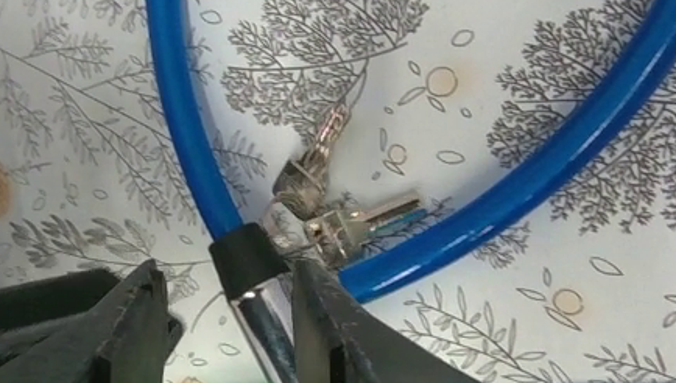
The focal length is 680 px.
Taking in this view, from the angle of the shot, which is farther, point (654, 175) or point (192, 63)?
point (192, 63)

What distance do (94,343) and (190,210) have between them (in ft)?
0.537

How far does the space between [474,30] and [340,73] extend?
0.044m

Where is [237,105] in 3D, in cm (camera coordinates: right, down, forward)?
(-3.7, -3.1, 23.9)

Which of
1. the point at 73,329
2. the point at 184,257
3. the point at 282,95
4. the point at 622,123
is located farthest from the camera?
the point at 184,257

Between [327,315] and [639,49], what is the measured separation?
0.117 metres

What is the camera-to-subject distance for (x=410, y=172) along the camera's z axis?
215mm

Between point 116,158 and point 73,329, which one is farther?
point 116,158

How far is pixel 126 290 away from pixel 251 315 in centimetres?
10.4

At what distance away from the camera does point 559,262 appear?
20.0 cm

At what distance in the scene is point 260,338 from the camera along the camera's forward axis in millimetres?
220

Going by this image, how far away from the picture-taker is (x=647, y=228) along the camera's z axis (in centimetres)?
19.1

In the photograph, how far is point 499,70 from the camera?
202 mm

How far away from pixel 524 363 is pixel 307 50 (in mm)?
118

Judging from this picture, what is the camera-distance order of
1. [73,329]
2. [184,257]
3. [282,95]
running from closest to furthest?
[73,329] → [282,95] → [184,257]

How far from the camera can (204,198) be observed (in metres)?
0.231

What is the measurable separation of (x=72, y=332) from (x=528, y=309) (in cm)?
14.4

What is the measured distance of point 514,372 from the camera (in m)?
0.208

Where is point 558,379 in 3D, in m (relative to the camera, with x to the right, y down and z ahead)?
(0.062, 0.054, 0.203)

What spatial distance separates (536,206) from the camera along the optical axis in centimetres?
19.5

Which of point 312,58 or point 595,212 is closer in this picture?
point 595,212

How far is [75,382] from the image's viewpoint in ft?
0.254

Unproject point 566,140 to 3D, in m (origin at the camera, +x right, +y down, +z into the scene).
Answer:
(0.059, -0.013, 0.188)
